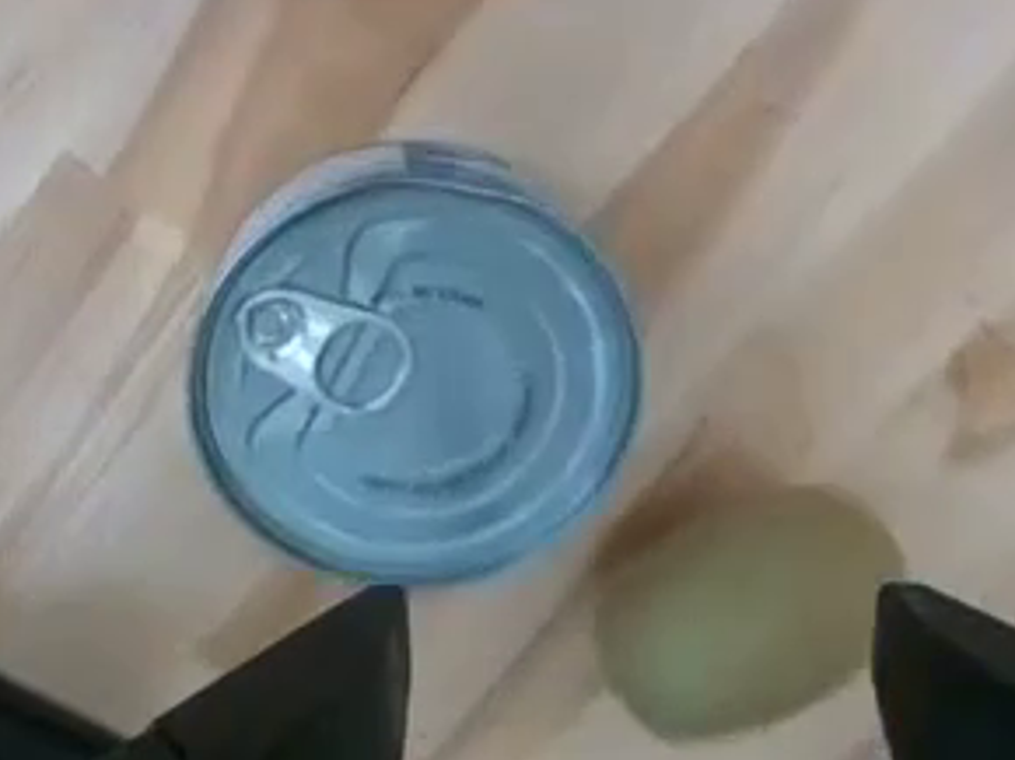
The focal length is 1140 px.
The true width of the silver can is 8.4 cm.
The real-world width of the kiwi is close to 4.9 cm.
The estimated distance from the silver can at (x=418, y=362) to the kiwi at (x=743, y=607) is 9.0 cm.
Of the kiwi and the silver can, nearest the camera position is the silver can.
